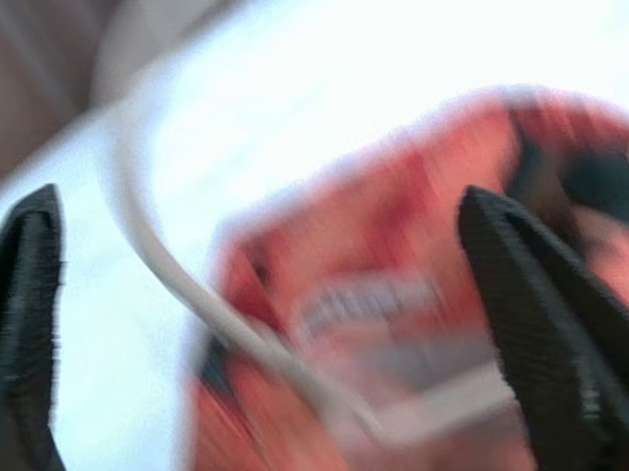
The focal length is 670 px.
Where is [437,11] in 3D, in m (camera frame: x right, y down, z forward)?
(0.144, -0.268, 0.830)

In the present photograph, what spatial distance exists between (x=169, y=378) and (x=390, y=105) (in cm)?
38.2

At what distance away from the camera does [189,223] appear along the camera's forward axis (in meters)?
0.70

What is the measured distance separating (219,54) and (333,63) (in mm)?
157

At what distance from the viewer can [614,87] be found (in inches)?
27.99

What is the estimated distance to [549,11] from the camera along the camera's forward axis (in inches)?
31.16

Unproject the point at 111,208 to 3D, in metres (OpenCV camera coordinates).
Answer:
(-0.228, -0.030, 0.728)

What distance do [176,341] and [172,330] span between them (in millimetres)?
12

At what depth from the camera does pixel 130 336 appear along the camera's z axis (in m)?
0.62

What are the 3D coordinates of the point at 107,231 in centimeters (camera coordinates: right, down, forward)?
(-22.5, -0.4, 70.9)

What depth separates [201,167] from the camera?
2.457ft

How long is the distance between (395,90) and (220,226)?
254 mm

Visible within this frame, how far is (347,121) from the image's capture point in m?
0.75

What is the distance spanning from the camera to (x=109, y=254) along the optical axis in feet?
2.26

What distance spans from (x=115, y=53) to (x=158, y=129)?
86.4cm

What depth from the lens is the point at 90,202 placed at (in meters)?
0.74

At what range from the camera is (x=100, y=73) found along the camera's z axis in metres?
1.55
